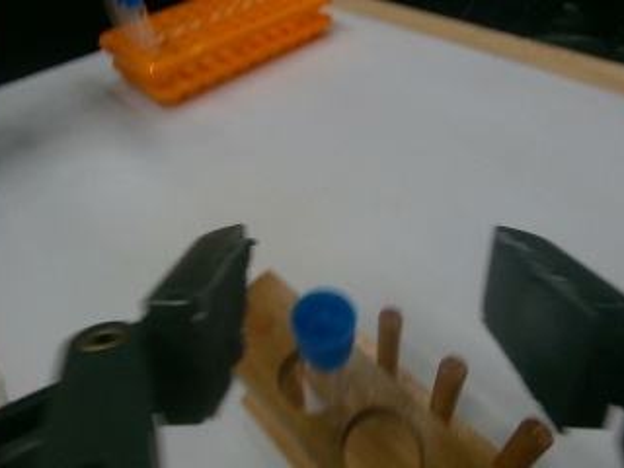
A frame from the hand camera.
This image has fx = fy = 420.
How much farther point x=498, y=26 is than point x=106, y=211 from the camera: 122 cm.
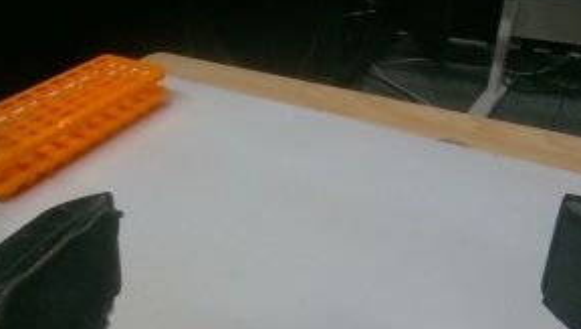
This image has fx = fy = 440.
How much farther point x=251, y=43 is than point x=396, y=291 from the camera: 141 cm.
